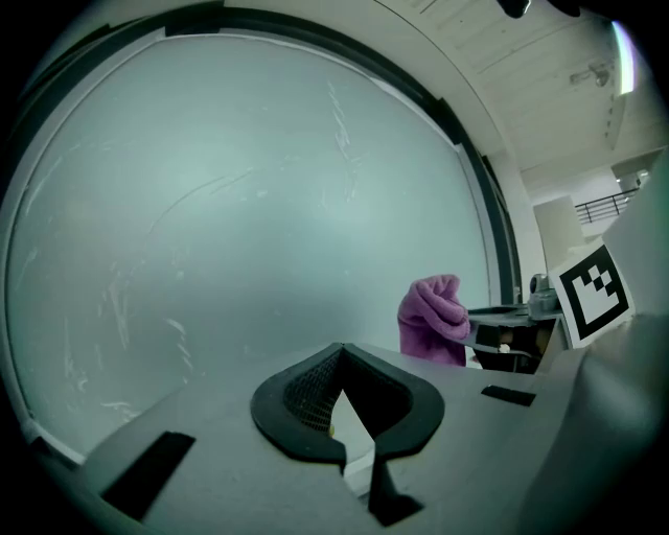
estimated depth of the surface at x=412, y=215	33.5 centimeters
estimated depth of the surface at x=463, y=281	43.1 centimeters
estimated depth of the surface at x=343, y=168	26.1 centimeters
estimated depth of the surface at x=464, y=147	67.3 centimeters
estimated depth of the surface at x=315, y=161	23.6 centimeters
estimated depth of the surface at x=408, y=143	39.9 centimeters
